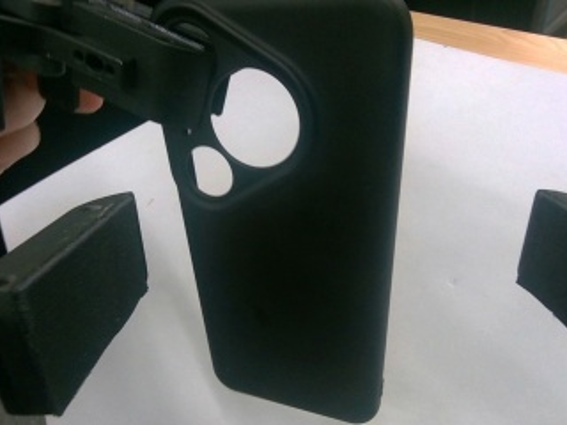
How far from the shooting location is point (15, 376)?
0.212 ft

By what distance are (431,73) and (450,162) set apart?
0.489 feet

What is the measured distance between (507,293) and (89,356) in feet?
0.734

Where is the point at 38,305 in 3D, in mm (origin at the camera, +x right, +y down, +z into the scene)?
(-40, 15, 65)

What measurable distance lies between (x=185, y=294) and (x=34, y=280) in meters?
0.229

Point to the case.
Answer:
(310, 220)

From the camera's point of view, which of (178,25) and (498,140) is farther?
(498,140)

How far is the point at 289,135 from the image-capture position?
1.287 ft

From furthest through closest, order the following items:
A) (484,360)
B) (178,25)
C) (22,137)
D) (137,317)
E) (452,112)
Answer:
(452,112)
(137,317)
(484,360)
(22,137)
(178,25)

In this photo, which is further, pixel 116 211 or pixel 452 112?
pixel 452 112

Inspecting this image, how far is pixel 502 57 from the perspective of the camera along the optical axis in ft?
1.399

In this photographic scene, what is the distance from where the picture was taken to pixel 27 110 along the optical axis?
0.171 metres

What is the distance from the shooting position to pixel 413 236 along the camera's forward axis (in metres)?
0.266

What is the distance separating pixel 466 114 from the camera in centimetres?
34.2

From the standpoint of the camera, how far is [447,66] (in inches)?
16.00

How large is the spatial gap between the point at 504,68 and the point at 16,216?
21.04 inches

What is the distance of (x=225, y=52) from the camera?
4.46 inches

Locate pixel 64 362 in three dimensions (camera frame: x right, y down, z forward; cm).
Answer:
(-3.8, 2.6, 6.8)
